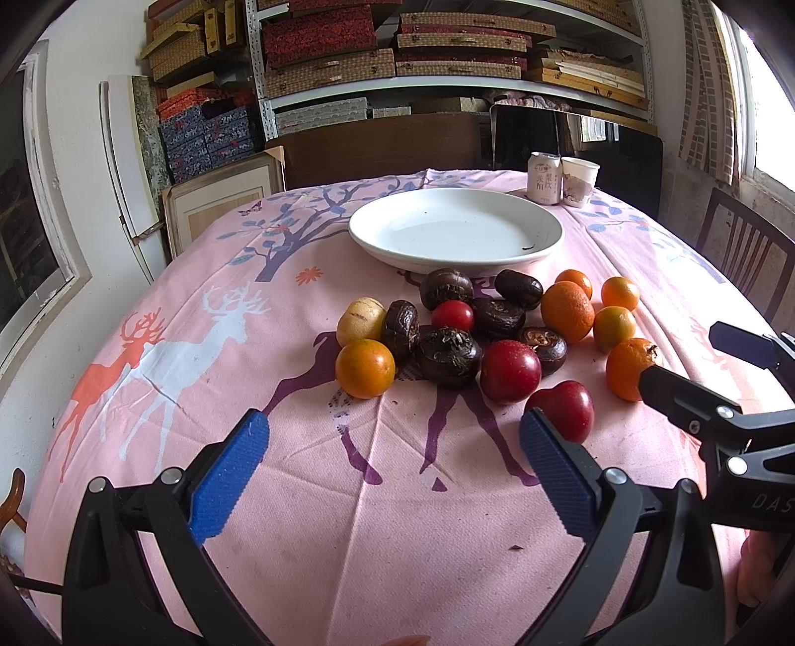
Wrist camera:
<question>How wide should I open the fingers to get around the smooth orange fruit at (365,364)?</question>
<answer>Close to 3.6 cm.</answer>
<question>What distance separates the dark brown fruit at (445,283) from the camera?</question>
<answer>That's 23.0 cm.</answer>
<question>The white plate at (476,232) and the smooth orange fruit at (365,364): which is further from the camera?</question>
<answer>The white plate, by depth.</answer>
